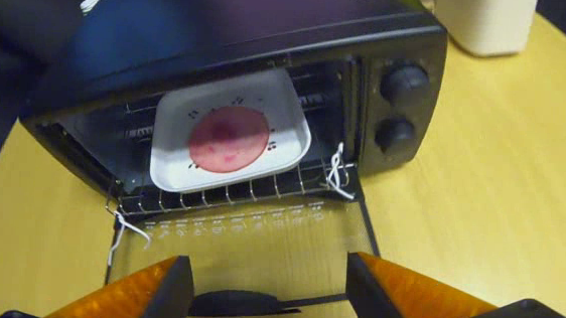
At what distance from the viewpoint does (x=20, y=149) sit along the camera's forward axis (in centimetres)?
46.2

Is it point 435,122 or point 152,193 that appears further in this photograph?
point 435,122

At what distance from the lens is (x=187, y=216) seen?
13.59 inches

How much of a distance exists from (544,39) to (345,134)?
20.20 inches

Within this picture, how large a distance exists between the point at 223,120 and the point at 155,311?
0.25 m

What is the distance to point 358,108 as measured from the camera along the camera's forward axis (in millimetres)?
247

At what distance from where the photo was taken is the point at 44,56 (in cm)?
66.7

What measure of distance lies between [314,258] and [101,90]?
247mm

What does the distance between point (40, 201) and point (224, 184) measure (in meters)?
0.33

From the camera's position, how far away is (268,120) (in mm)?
315

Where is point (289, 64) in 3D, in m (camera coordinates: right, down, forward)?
(0.004, -0.068, 0.200)

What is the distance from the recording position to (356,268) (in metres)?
0.14

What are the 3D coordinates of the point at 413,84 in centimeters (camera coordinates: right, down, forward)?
(9.0, -5.7, 20.8)

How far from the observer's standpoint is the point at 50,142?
23.8 centimetres

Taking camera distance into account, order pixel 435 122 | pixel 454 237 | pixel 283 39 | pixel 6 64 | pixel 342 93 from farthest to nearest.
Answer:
1. pixel 6 64
2. pixel 435 122
3. pixel 454 237
4. pixel 342 93
5. pixel 283 39

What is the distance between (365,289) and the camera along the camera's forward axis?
126mm
